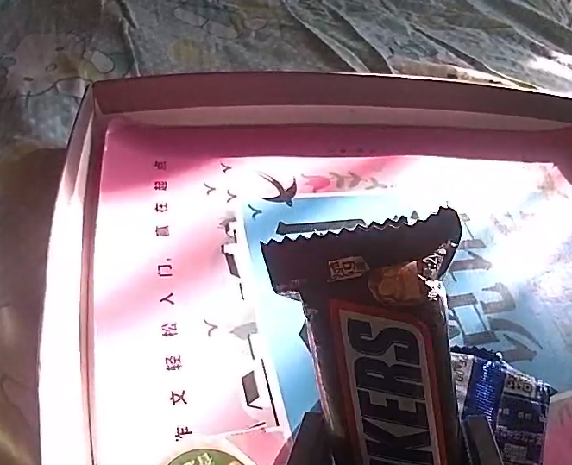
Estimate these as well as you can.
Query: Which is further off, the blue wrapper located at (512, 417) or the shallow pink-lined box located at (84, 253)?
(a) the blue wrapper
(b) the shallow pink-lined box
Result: b
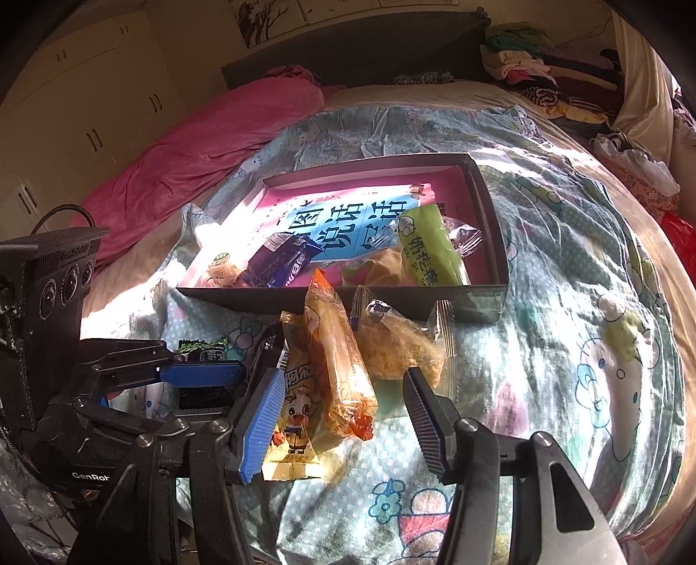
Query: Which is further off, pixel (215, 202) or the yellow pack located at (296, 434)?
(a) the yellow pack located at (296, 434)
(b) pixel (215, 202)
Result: b
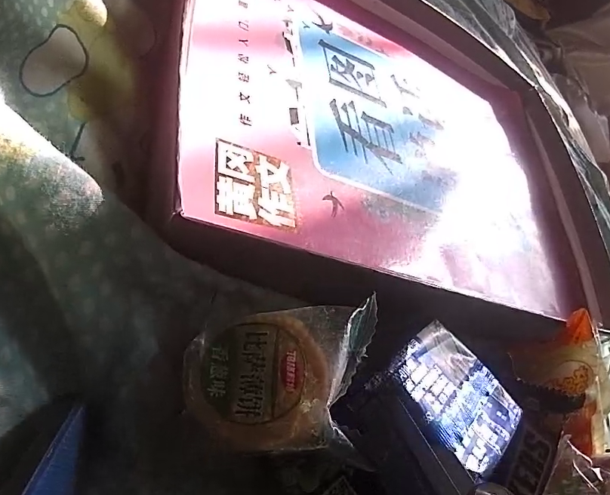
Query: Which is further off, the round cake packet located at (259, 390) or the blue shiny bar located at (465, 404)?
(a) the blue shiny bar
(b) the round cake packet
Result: a
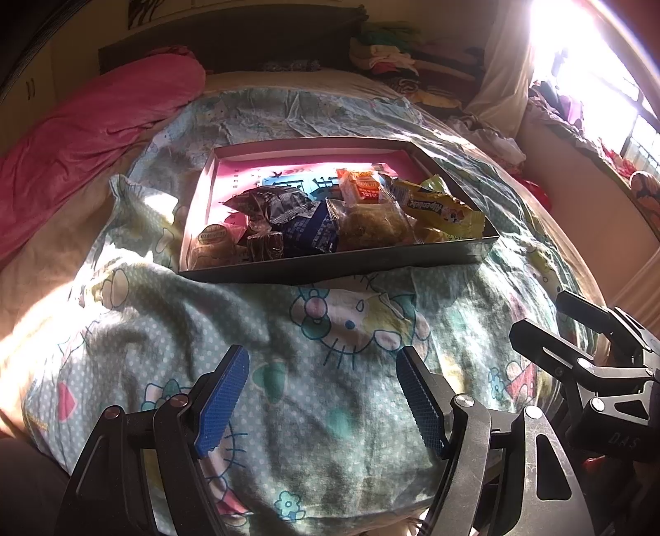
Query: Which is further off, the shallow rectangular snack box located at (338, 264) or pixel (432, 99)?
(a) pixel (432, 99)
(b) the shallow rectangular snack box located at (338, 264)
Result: a
